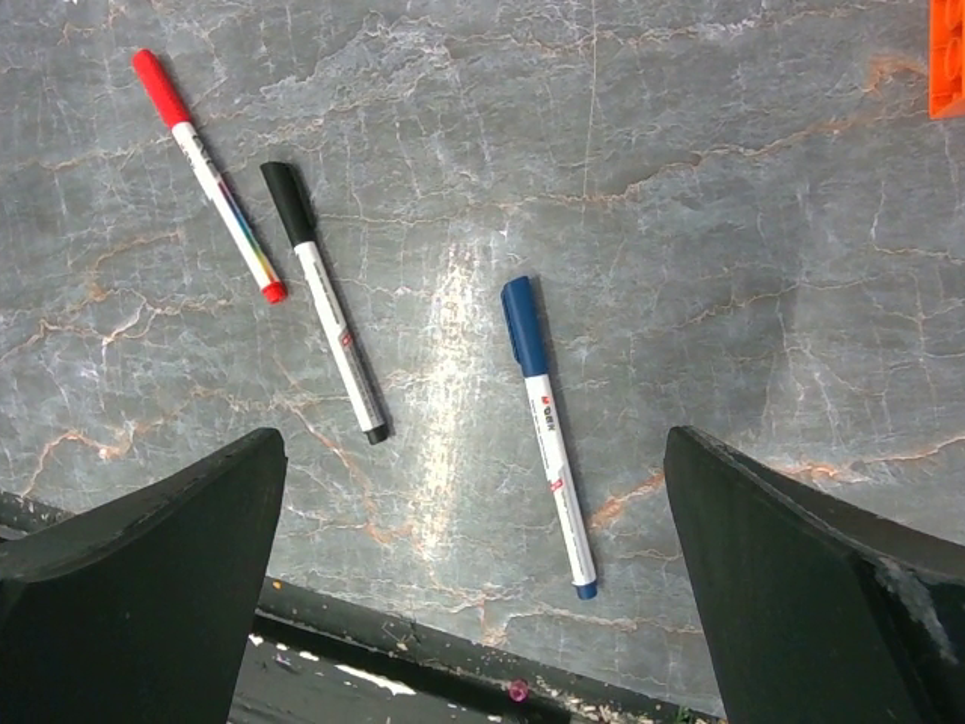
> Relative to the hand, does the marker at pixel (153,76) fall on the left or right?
The answer is left.
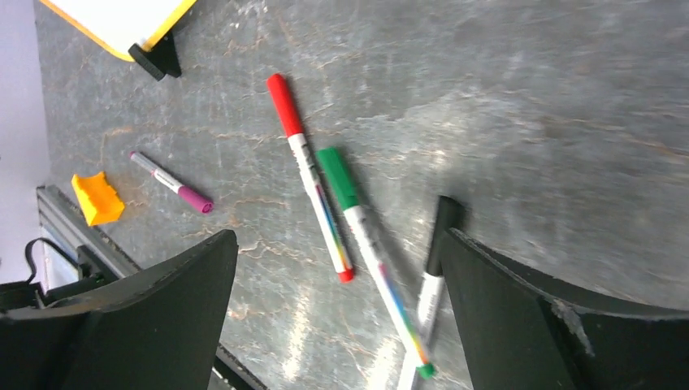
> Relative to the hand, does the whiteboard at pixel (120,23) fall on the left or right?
The answer is left.
